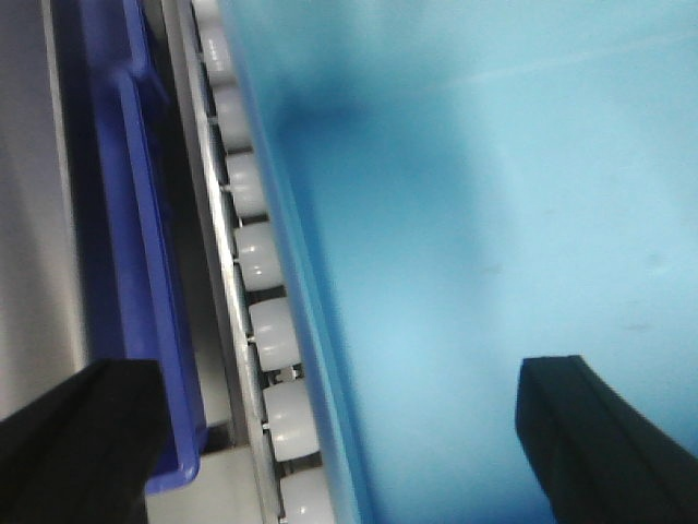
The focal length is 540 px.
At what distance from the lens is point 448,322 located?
0.246 metres

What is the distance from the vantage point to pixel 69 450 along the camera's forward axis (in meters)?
0.085

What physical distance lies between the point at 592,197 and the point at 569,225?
0.062 feet

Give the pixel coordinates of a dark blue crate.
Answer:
[136, 218]

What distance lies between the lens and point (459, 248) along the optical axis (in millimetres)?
253

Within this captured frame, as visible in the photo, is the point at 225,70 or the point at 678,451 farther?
the point at 225,70

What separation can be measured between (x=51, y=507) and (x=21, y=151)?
21.3 cm

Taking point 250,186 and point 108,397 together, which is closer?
point 108,397

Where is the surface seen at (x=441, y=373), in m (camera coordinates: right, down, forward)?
(0.047, 0.060, 0.241)

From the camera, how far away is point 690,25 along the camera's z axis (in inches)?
11.07

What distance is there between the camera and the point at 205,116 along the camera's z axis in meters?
0.289

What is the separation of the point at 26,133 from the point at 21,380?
111mm

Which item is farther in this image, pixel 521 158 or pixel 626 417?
pixel 521 158

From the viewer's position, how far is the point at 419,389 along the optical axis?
0.785ft

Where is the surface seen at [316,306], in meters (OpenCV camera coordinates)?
(-0.009, 0.032, 0.254)

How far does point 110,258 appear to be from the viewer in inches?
9.93

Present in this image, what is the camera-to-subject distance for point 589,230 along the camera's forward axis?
0.257m

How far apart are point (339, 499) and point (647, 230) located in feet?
0.666
